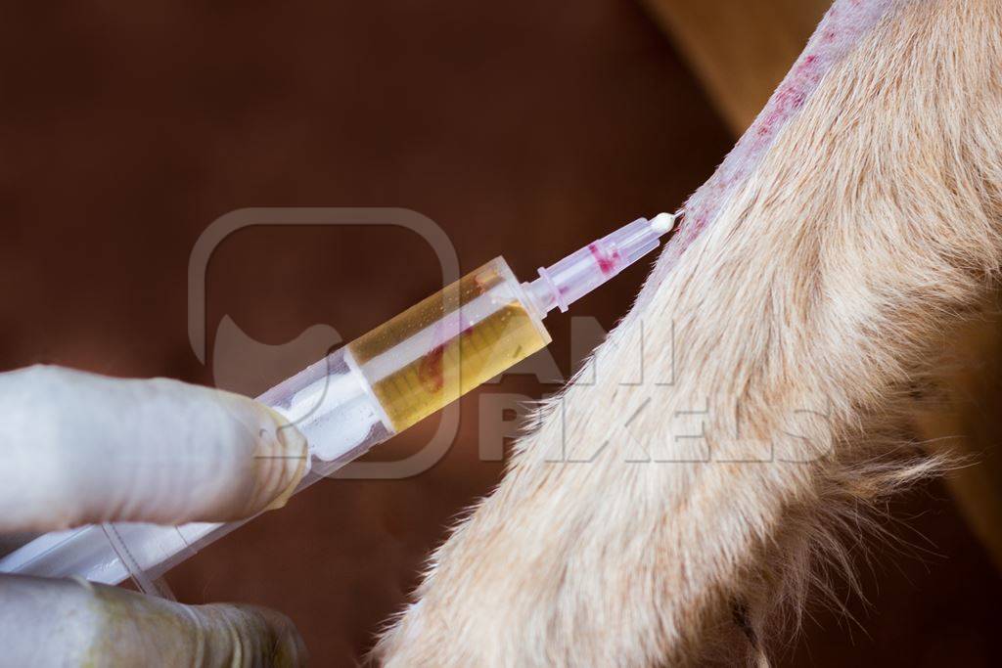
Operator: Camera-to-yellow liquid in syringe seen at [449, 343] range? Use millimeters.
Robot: About 145 mm
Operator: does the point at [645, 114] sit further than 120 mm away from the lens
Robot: Yes
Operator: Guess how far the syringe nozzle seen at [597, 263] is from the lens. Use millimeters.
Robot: About 141 mm
